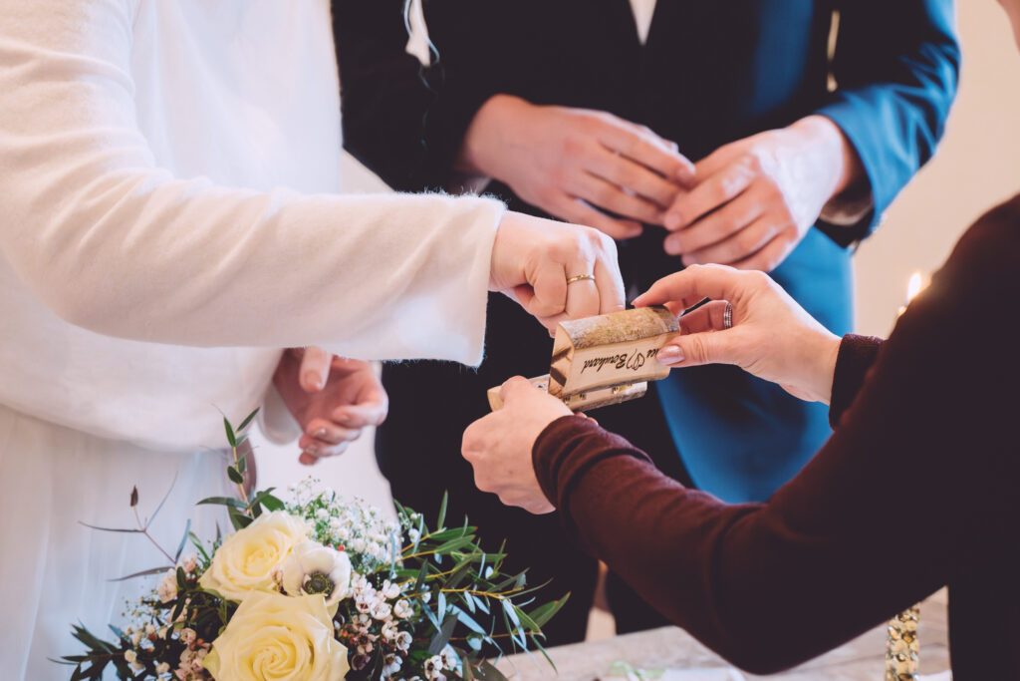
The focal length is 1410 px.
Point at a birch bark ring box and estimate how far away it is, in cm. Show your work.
Location: (606, 358)
Edge pixels: (494, 410), (677, 324)
Size in pixels = sqrt((677 - 494)^2 + (410 - 324)^2) = 202 px
True size: about 13.5 cm
Distance = focal length * true size / size in pixels = 1410 * 13.5 / 202 = 94.2 cm
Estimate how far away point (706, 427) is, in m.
1.299
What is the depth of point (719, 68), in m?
1.251
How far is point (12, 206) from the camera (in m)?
0.881
